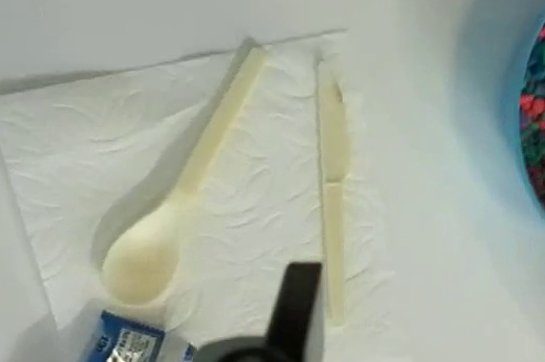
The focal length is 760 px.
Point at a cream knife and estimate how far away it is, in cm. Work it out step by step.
Position in the image: (331, 124)
Opposite edges: (331, 65), (340, 321)
Apparent size = sqrt((340 - 331)^2 + (321 - 65)^2) = 256 px
Actual size ≈ 14.2 cm
Distance from the camera = focal length * actual size / apparent size = 760 * 14.2 / 256 = 42.2 cm
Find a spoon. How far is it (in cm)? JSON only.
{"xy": [142, 256], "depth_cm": 38.3}
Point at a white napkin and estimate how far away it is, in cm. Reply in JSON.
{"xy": [96, 136], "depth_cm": 37.2}
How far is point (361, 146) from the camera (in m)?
0.421
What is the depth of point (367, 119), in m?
0.420
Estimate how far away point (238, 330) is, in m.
0.411
